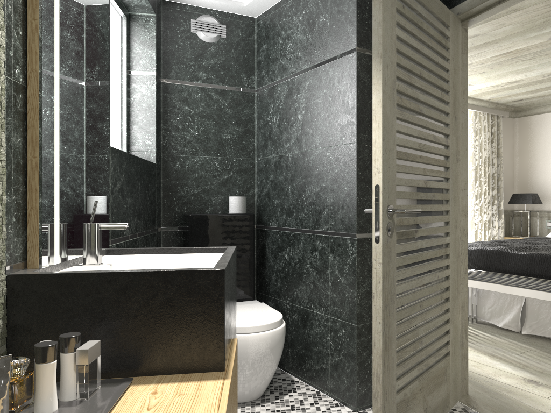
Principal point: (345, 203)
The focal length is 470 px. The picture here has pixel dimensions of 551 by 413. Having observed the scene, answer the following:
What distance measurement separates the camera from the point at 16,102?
4.70 ft

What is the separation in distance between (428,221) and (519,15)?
89.4 inches

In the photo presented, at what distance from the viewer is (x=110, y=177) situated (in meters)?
2.34

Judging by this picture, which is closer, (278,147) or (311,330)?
(311,330)

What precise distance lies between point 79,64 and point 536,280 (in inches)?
153

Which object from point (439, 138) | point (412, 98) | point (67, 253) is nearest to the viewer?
point (67, 253)

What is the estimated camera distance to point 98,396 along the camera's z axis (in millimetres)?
1288

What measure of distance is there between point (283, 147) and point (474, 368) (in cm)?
222

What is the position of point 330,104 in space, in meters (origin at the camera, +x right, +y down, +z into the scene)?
(-0.10, -0.64, 3.05)

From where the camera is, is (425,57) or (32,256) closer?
(32,256)

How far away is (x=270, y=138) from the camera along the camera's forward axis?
370cm

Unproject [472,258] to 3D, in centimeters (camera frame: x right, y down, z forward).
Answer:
(136, 59, 504)

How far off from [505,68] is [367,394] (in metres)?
4.00

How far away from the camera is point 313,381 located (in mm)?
3199

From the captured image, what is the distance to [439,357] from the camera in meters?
2.72

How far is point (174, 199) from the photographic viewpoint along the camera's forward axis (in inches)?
141

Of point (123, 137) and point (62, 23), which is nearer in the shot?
point (62, 23)

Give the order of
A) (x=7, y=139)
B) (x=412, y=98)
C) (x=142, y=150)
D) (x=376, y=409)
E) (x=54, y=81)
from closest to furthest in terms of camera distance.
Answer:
(x=7, y=139) < (x=54, y=81) < (x=376, y=409) < (x=412, y=98) < (x=142, y=150)

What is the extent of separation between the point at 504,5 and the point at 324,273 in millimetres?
1972

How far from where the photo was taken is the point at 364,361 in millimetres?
2861

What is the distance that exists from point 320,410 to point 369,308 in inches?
26.9

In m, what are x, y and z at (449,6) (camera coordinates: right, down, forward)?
(0.68, -1.28, 3.06)

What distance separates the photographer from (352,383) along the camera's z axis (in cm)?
286
